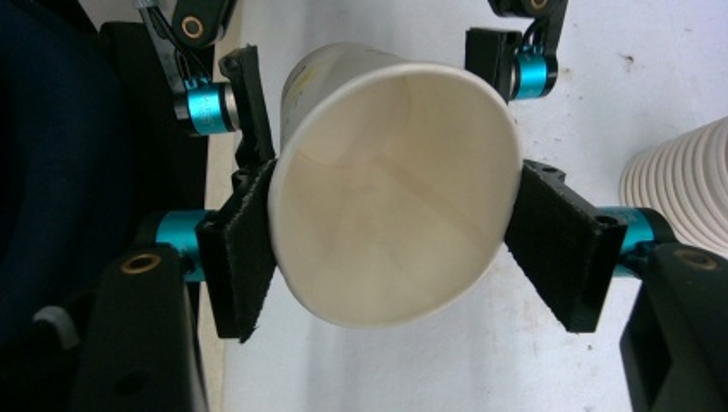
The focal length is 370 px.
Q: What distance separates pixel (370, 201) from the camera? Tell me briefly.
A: 13.5cm.
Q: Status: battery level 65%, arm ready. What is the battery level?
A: The battery level is 65%.
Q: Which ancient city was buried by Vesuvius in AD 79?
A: Pompeii
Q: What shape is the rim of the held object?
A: Round
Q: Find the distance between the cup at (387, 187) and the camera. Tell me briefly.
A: Maybe 13.9cm.
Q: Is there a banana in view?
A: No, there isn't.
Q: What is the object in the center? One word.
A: Cup
